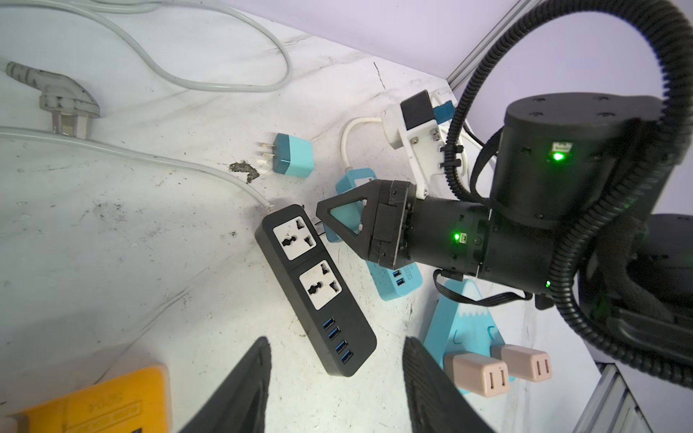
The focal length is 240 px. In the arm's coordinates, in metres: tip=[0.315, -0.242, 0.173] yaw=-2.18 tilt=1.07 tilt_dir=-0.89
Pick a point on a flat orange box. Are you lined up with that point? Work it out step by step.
Flat orange box: at (94, 397)
Going straight down, the gripper lands at: (257, 362)
Error right in the picture ≈ -0.097 m
Error up in the picture ≈ -0.018 m
Picture right, in the arm's axes = (cos(yaw), sin(yaw)) = (cos(-2.18), sin(-2.18)) = (-0.572, -0.820)
Picture up, in the arm's axes = (-sin(yaw), cos(yaw)) = (0.820, -0.572)
Move = error right × picture right + error up × picture up = -0.097 × (-0.572, -0.820) + (-0.018) × (0.820, -0.572) = (0.041, 0.090) m
Target = tip + move = (0.315, -0.242) + (0.041, 0.090) = (0.356, -0.152) m
Length of the move = √(0.041² + 0.090²) = 0.099 m
Lined up (within 0.02 m)? 0.099 ≥ 0.02, so no
